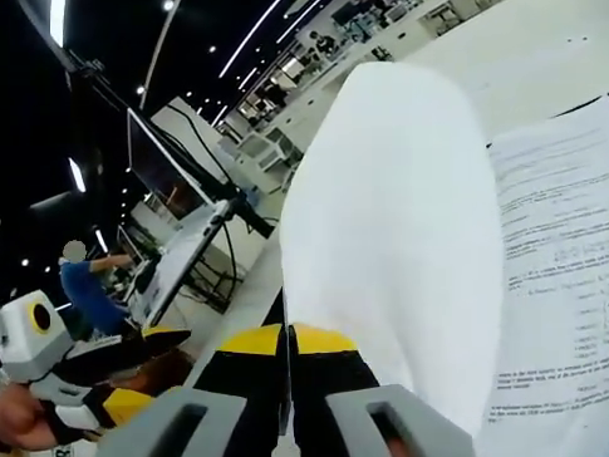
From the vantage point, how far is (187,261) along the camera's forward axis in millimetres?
397

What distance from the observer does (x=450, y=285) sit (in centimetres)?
17.8

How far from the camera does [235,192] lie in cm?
59.3

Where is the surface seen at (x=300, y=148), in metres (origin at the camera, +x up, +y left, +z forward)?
(0.869, 0.034, 2.809)

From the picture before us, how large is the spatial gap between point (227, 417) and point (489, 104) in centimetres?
41.6

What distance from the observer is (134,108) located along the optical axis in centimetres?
36.2

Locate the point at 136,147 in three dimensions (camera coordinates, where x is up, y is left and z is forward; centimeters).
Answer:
(16.9, 35.5, 46.2)

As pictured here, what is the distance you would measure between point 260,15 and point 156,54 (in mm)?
2343

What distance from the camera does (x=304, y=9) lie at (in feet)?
14.077

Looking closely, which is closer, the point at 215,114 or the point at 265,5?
the point at 265,5

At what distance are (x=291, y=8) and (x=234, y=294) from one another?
6084 mm

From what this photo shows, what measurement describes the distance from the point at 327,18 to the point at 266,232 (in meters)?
5.685

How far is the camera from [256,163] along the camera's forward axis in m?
3.322

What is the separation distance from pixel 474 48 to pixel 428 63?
169mm

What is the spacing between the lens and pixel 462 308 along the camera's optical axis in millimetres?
158

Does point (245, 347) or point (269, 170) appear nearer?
point (245, 347)

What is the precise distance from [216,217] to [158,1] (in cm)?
321.8

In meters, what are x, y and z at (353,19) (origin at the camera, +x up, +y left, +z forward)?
(4.091, -1.081, 3.994)

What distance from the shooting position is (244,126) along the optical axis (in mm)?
4957

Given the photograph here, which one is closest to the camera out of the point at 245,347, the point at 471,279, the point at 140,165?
the point at 245,347

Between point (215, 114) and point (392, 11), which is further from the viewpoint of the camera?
point (215, 114)

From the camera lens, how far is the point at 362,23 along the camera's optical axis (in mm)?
3976

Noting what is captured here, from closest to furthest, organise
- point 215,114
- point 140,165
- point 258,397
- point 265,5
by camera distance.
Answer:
point 258,397
point 140,165
point 265,5
point 215,114
